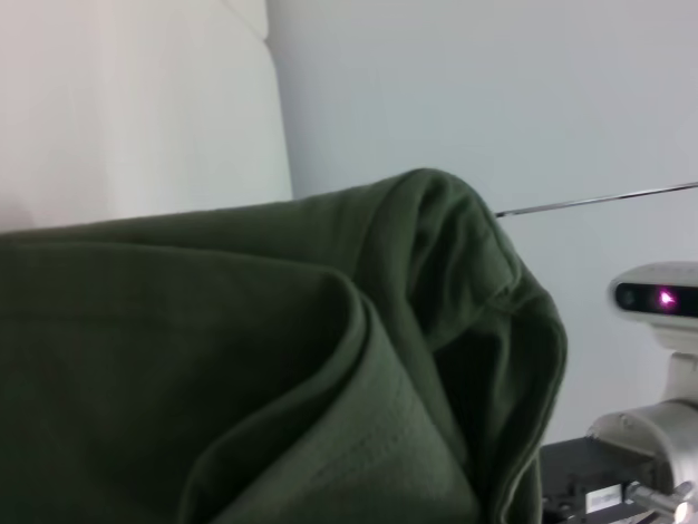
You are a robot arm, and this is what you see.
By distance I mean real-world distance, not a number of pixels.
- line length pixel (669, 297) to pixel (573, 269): 30.1 cm
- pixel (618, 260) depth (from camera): 63.4 cm
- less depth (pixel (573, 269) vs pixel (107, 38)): pixel (107, 38)
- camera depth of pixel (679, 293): 34.2 cm
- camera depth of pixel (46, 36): 32.7 cm
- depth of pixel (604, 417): 35.4 cm
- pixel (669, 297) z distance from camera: 34.7 cm
